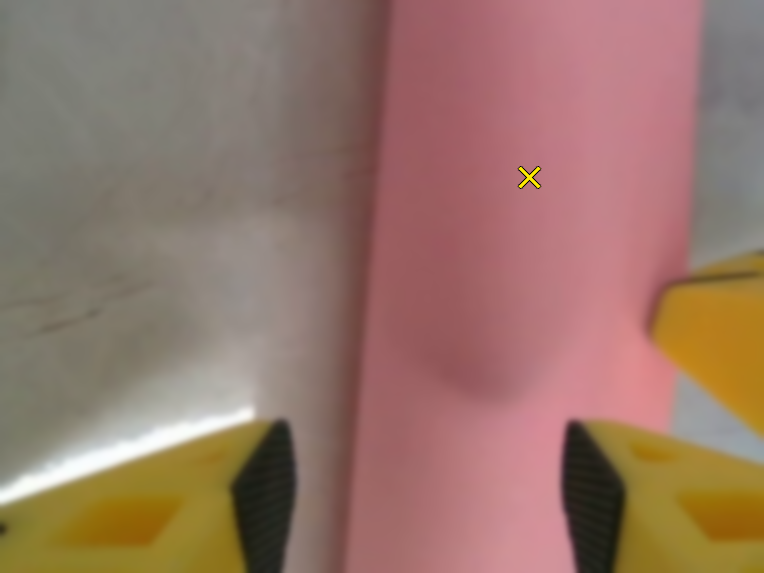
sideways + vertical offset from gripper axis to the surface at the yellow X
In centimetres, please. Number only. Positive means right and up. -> +2.3, +1.8
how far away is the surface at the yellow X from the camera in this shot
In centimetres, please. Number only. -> 13.8
